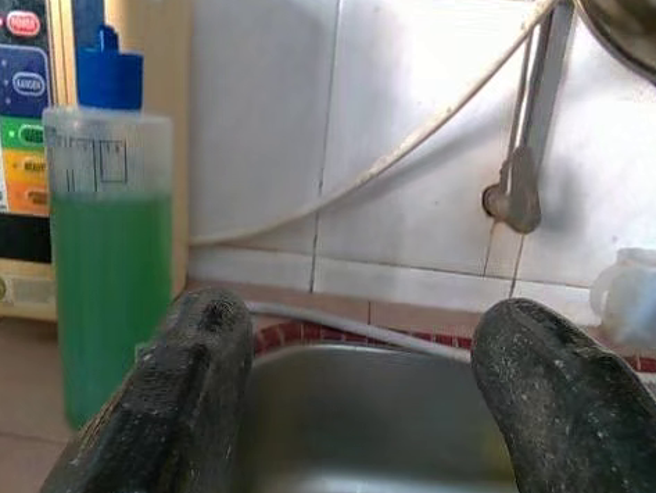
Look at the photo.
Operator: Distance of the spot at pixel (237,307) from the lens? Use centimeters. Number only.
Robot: 10.0
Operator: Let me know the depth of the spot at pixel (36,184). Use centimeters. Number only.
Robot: 33.5
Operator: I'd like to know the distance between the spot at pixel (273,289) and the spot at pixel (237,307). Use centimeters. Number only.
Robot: 42.5
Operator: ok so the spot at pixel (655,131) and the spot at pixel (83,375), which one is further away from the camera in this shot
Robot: spot at pixel (655,131)
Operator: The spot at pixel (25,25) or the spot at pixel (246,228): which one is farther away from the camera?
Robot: spot at pixel (246,228)
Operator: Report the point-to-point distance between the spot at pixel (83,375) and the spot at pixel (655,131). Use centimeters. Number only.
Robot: 47.6
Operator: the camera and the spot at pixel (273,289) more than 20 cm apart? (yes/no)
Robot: yes
